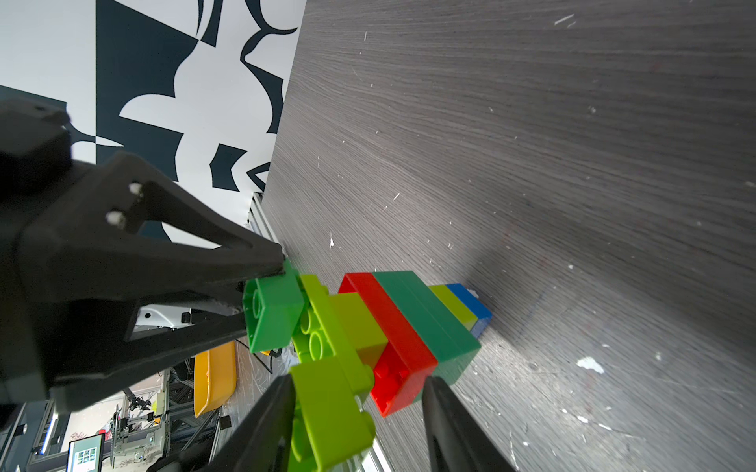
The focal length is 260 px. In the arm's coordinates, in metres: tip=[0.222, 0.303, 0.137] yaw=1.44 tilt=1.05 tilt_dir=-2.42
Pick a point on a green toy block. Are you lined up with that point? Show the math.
Green toy block: at (368, 341)
Going straight down, the gripper lands at: (366, 389)
Offset right in the image ≈ -0.019 m
Offset up in the image ≈ 0.011 m
Image right, in the arm's axes = (cos(yaw), sin(yaw)) = (cos(1.44), sin(1.44)) = (0.130, 0.991)
Image up, in the arm's axes = (-sin(yaw), cos(yaw)) = (-0.991, 0.130)
Move = offset right × image right + offset up × image up = -0.019 × (0.130, 0.991) + 0.011 × (-0.991, 0.130) = (-0.013, -0.017) m
Goal = tip + move = (0.222, 0.303) + (-0.013, -0.017) = (0.209, 0.286) m
Length of the move = √((-0.013)² + (-0.017)²) = 0.021 m
Lined up (within 0.02 m)? 0.021 ≥ 0.02, so no
